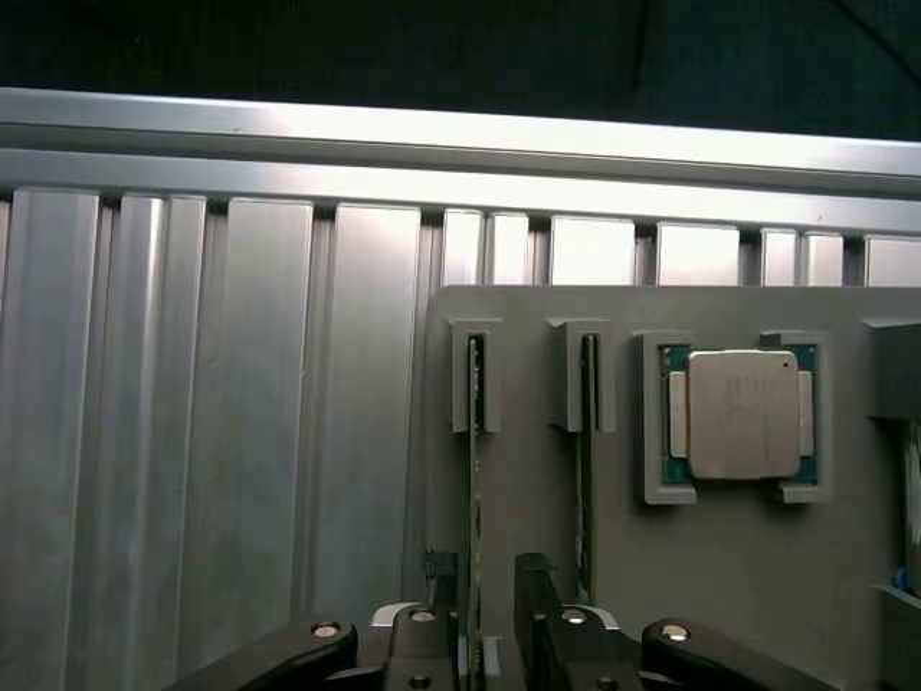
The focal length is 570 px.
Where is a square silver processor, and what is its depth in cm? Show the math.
Pixel: (743, 392)
Edge pixels: (743, 350), (743, 478)
Apparent span = 478 - 350 = 128 px
Physical span: about 4.3 cm
Depth = focal length * physical span / apparent span = 570 * 4.3 / 128 = 19.1 cm
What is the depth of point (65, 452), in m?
0.204
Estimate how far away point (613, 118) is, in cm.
109.2
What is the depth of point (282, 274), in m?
0.208
